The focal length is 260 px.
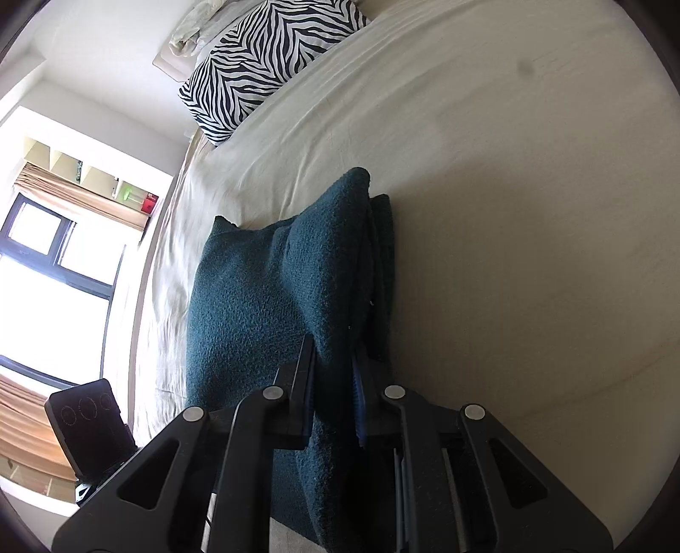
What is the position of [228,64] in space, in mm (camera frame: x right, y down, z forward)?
(-283, -572, 497)

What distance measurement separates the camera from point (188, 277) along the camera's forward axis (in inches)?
17.14

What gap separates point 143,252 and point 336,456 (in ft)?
6.67

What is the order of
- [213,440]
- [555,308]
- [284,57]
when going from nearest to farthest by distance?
[213,440]
[555,308]
[284,57]

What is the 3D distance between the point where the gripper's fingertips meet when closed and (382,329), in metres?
0.03

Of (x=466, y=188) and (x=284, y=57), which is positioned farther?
(x=284, y=57)

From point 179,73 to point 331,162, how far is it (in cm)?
185.3

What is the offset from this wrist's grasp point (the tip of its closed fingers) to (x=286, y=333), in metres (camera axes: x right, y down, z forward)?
(-0.027, -0.003, 0.015)

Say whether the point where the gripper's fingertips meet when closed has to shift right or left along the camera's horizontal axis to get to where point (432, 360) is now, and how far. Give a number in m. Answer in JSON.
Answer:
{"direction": "right", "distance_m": 0.053}

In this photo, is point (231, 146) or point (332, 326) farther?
point (231, 146)

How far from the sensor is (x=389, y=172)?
19.1 centimetres

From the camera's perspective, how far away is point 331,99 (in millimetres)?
293

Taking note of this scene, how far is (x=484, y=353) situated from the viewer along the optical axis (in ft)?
0.37

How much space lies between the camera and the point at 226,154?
0.55 m

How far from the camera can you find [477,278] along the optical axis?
0.13 meters

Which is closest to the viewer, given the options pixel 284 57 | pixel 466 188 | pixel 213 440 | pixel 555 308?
pixel 213 440

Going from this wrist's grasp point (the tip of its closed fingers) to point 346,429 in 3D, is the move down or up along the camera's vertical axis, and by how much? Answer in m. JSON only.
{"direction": "down", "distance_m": 0.030}

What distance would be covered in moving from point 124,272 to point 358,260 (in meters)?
2.65

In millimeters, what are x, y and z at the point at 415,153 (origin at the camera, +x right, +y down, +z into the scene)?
(64, -92, 178)

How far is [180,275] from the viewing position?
1.582 ft

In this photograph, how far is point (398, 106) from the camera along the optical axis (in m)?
0.20

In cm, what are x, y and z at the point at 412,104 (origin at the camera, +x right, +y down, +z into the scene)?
(7.4, -15.6, 19.5)

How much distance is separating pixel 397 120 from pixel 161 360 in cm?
57.7

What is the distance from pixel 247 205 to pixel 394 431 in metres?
0.35

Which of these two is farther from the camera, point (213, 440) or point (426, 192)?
point (426, 192)

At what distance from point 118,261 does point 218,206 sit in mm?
2467

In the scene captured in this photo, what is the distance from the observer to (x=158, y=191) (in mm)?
1845
